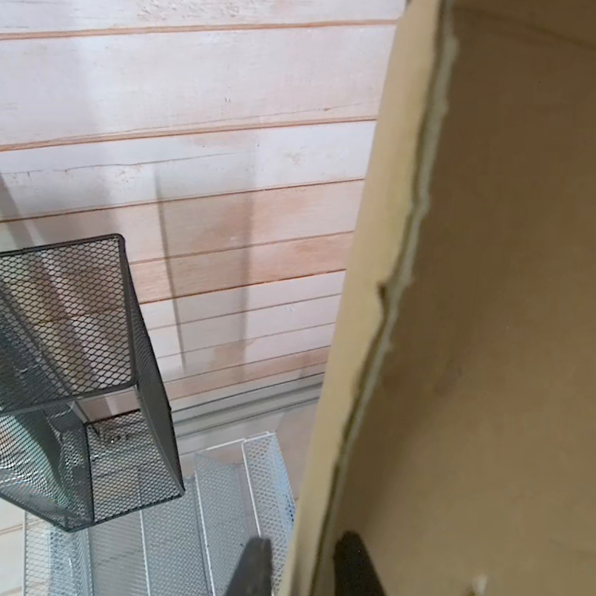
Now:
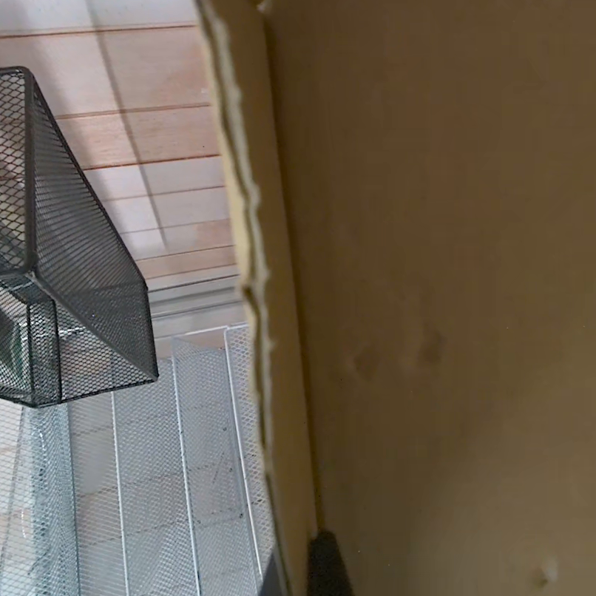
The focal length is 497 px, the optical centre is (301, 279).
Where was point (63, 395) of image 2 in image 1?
[96, 517]
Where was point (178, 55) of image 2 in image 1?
[217, 214]
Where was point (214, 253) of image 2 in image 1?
[226, 372]
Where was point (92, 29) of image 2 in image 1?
[156, 201]
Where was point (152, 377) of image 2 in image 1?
[180, 492]
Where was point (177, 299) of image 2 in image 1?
[193, 419]
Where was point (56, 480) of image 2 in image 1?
out of view
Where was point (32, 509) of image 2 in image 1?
out of view
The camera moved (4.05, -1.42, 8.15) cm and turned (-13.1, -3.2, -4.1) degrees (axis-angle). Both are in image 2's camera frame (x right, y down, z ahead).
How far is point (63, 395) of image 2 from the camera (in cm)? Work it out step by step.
In image 1: (96, 517)
Lens distortion: small, but non-square pixels can throw off triangulation
Depth by eye ≈ 52.2 cm
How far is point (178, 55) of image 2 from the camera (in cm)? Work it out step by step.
In image 1: (217, 214)
Lens distortion: small, but non-square pixels can throw off triangulation
Depth by eye ≈ 33.9 cm
